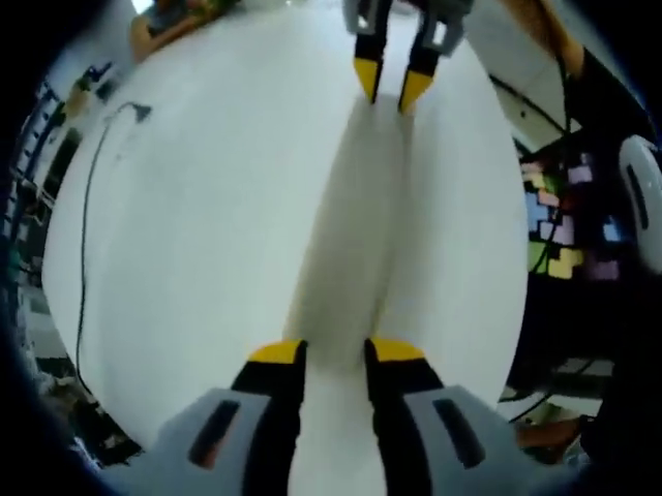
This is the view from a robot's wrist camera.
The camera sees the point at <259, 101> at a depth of 0.202 metres.
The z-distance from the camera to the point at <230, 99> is 0.206 metres.
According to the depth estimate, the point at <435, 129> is 0.189 metres from the camera.
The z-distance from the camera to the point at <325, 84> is 0.206 metres.
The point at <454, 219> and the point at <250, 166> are 0.188 metres apart.
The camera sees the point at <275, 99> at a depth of 0.201 metres.
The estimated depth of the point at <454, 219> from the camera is 0.166 metres.
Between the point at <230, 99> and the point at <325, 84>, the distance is 0.124 metres.
